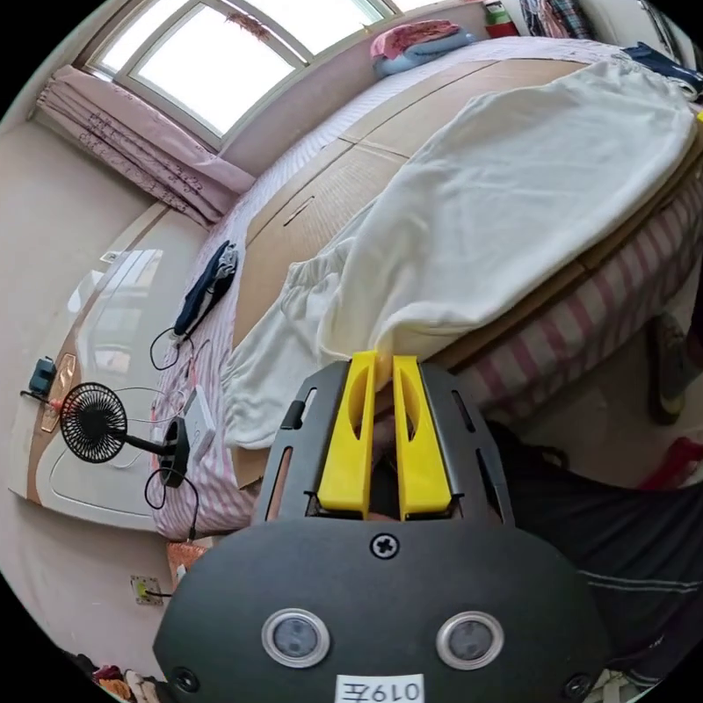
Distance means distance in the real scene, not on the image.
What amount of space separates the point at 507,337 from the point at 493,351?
0.024m

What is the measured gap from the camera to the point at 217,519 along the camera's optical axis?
1.776 ft

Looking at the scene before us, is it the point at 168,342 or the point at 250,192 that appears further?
the point at 250,192

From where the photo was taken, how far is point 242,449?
0.472m

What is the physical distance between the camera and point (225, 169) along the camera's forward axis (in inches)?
79.38

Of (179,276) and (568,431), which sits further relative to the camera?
(179,276)

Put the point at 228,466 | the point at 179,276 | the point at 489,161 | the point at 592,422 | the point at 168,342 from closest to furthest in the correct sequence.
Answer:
the point at 489,161 → the point at 228,466 → the point at 592,422 → the point at 168,342 → the point at 179,276

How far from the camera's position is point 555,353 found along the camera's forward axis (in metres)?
0.249

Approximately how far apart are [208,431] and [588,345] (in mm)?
843

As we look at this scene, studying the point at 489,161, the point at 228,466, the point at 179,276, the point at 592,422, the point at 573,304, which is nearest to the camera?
the point at 573,304

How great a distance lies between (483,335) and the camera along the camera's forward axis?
0.253 metres

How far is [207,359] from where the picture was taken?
856 millimetres

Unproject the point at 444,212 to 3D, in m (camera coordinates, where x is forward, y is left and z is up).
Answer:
(0.350, -0.147, 0.230)

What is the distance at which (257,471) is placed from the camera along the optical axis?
1.367 ft

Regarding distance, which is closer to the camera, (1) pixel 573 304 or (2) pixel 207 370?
(1) pixel 573 304

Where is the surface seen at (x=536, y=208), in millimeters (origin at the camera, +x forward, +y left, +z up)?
(252, -255, 205)

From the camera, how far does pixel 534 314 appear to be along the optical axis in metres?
0.237

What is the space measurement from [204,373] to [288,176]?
1357 mm

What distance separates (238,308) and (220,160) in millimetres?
2437

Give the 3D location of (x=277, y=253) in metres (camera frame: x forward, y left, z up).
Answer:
(0.757, 0.245, 0.317)

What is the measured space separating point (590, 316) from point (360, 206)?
1.735 feet

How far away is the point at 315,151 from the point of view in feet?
4.277

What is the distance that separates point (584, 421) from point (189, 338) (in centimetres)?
187.8
